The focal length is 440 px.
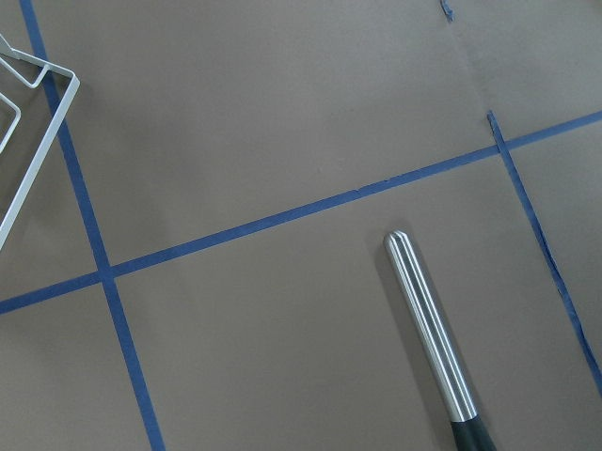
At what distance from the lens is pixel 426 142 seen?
44.0 cm

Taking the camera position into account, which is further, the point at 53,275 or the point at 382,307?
the point at 382,307

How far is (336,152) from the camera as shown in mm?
422

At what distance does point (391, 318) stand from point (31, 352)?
0.30m

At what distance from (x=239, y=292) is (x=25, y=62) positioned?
27.8 cm

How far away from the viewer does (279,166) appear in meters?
0.41

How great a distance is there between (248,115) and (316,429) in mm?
290

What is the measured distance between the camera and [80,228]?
370 mm

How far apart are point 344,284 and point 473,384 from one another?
152 mm

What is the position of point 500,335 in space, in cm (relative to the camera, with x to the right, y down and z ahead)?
(19.1, 10.3, 41.8)

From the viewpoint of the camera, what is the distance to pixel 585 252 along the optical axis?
450 mm

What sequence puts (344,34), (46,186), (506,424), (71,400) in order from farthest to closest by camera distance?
(344,34) > (506,424) > (46,186) > (71,400)

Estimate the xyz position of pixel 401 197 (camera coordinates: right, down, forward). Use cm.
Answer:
(9.7, -3.0, 42.5)

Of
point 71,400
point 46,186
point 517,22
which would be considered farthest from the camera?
point 517,22

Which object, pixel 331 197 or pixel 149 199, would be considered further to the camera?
pixel 331 197

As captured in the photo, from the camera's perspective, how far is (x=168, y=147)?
395 mm

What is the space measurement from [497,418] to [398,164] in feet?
0.84

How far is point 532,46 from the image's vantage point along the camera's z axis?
0.48 meters

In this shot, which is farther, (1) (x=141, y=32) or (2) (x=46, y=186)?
(1) (x=141, y=32)

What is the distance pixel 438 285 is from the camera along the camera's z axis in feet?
1.37

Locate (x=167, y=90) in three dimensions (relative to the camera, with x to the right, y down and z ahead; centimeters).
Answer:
(-12.3, -12.7, 40.4)

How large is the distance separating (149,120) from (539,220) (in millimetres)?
395

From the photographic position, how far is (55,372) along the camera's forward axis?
1.143ft
